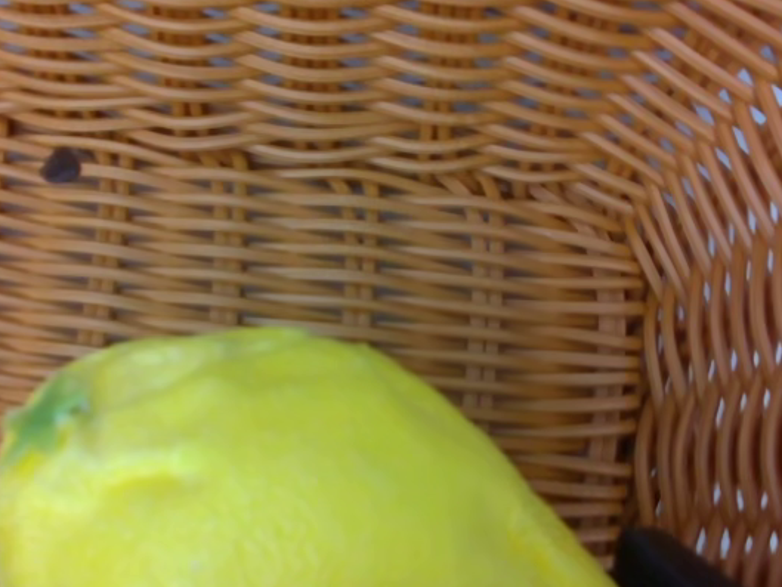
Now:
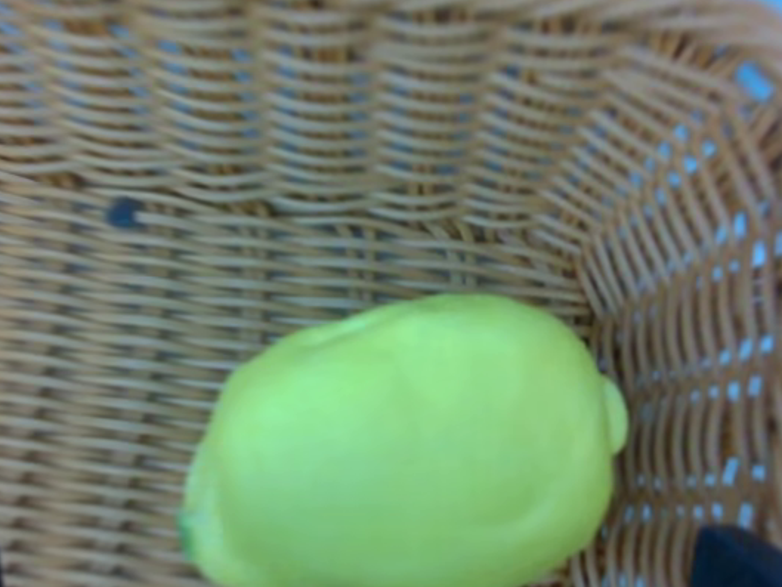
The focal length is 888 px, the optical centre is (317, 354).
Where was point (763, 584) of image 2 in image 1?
on the gripper
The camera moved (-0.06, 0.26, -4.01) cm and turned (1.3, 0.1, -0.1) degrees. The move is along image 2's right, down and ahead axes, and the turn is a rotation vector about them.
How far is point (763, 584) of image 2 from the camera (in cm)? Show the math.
In image 1: it moves with the camera, so can't triangulate
Estimated depth ~ 10.1 cm
